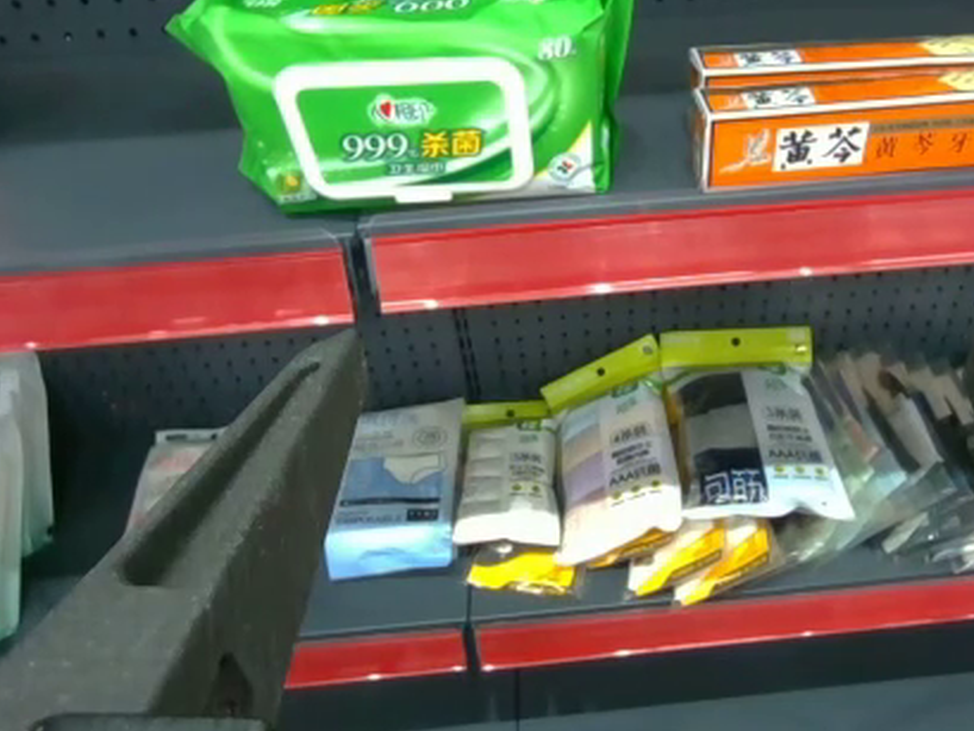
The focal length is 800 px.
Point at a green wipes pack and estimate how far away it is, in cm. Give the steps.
Position in the image: (422, 84)
Opposite edges: (231, 97), (621, 73)
Apparent span = √((621 − 231)² + (97 − 73)²) = 391 px
Physical span ≈ 18.4 cm
Distance = focal length × physical span / apparent span = 800 × 18.4 / 391 = 37.6 cm
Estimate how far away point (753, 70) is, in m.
0.436
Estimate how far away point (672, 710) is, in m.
1.041
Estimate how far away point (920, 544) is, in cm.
73.2
